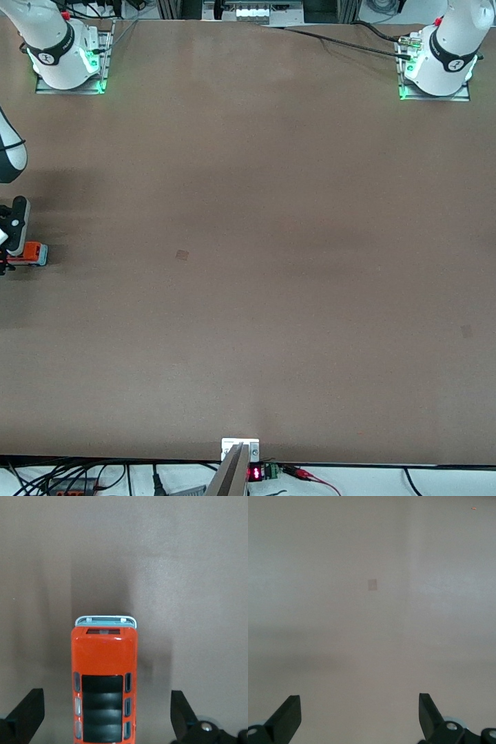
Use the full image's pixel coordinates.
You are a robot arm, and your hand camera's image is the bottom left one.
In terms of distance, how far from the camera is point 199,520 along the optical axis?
0.580 feet

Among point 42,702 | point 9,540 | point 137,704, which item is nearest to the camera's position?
point 42,702

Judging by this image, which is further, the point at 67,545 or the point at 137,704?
the point at 137,704

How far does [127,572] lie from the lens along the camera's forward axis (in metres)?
0.182

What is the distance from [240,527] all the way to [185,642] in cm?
10.8

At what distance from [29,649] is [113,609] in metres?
0.082

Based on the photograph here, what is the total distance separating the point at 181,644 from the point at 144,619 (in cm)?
4.1

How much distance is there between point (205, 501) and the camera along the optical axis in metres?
0.174

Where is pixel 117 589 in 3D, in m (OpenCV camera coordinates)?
(-0.006, -0.026, 0.184)

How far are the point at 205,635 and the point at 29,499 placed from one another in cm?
18.6

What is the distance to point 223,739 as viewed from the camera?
102mm

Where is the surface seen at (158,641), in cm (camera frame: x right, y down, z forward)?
(3.1, 1.9, 19.3)

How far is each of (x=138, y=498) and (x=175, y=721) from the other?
16.7 centimetres

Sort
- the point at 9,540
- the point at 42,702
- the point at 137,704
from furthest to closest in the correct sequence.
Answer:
the point at 137,704, the point at 9,540, the point at 42,702

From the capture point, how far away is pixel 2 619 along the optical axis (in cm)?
18.5

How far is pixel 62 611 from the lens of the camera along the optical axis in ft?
0.609

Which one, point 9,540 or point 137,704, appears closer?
point 9,540

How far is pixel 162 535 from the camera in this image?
7.00 inches

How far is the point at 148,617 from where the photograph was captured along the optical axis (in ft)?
0.621

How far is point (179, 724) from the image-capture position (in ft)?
0.413

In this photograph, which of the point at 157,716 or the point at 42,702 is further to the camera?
the point at 157,716

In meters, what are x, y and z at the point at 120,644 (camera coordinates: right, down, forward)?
(-0.002, 0.016, 0.139)

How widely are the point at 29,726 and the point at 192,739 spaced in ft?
0.304
